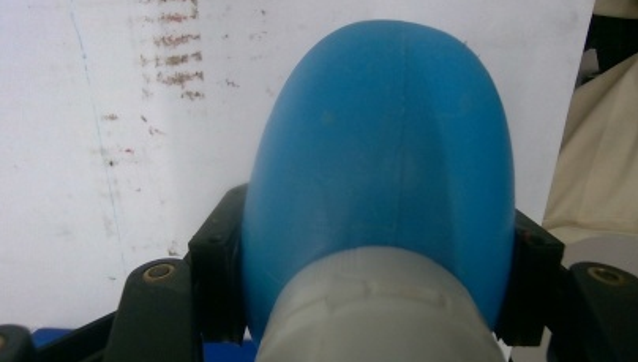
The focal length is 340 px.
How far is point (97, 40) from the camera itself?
8.23 inches

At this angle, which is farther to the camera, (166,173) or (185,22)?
(166,173)

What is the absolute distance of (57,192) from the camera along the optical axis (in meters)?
0.243

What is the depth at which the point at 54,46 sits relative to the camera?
0.211 metres

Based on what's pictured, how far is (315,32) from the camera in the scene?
0.203 meters

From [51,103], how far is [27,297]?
0.160m

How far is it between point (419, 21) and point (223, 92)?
0.410 ft

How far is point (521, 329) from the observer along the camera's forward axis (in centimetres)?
7.9

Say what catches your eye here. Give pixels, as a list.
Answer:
- bottle (382, 143)

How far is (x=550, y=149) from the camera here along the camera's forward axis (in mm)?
215

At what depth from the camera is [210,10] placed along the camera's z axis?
20.2cm

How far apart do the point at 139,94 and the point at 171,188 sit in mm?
65

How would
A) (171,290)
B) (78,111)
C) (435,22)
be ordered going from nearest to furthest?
(171,290), (435,22), (78,111)

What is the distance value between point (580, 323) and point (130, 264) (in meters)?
0.274

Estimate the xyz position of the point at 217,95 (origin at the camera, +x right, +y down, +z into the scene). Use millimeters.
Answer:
(-64, -54, 216)

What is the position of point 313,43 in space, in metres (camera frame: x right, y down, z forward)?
(-0.003, -0.082, 0.205)

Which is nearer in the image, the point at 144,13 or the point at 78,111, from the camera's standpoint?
the point at 144,13

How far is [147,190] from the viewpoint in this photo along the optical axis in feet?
0.784
